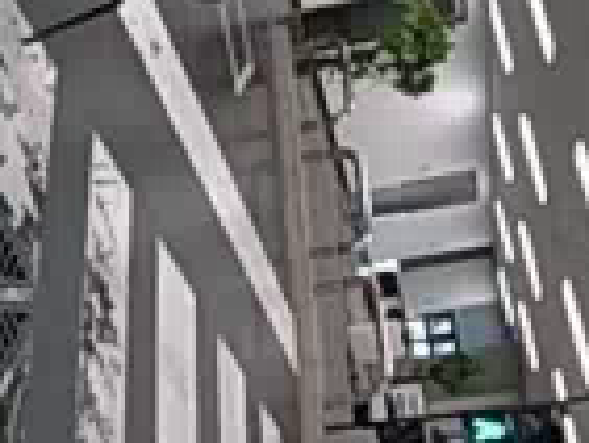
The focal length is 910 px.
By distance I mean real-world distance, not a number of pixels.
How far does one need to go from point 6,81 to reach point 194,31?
294.9 cm

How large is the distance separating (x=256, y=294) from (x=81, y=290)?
3.143m

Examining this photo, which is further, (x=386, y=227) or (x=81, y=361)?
(x=386, y=227)

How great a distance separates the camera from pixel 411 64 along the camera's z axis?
8.424 m

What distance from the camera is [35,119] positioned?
2.954 metres

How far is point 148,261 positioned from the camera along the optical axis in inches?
151.24

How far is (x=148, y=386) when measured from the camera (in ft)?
11.587

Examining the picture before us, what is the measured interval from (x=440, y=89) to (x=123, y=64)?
16.038 ft

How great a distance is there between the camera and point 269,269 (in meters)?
6.663

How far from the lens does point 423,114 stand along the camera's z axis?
8.472m

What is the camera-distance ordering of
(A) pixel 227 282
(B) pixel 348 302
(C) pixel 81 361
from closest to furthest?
(C) pixel 81 361, (A) pixel 227 282, (B) pixel 348 302

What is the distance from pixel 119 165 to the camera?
145.99 inches

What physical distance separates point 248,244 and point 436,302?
10.063 ft

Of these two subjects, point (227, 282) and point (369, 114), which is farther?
point (369, 114)

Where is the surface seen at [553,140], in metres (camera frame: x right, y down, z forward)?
(2.179, -0.675, 7.657)

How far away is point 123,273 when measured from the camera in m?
3.488

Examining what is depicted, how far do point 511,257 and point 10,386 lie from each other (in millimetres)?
6432

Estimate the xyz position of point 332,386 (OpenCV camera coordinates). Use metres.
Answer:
(0.313, 1.385, 7.487)

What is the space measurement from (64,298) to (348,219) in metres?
5.831

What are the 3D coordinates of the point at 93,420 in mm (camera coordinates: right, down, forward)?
(-654, 652, 2936)

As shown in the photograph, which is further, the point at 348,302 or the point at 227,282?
the point at 348,302

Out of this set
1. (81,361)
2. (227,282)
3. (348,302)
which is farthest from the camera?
(348,302)

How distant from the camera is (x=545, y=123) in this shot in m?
7.661
